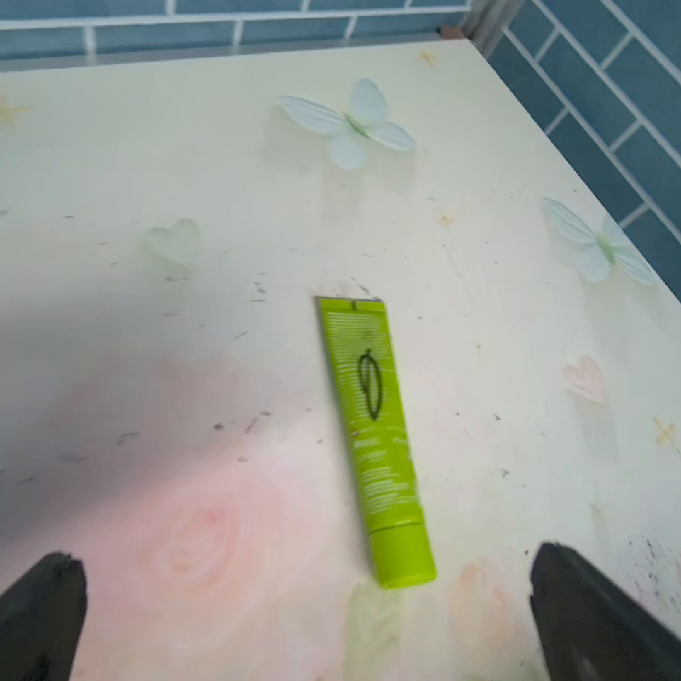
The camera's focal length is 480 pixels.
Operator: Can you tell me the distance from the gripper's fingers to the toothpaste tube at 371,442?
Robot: I'd put it at 0.16 m.
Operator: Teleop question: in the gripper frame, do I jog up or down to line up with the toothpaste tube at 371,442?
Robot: It's down.
